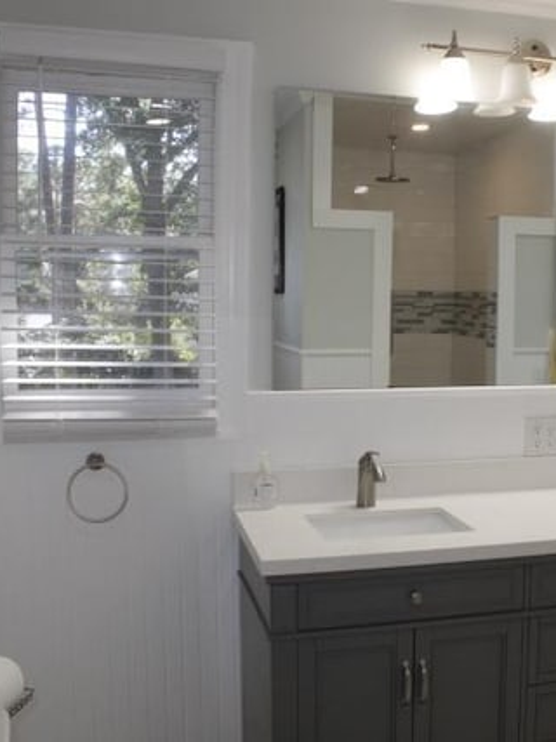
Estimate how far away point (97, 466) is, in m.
2.529
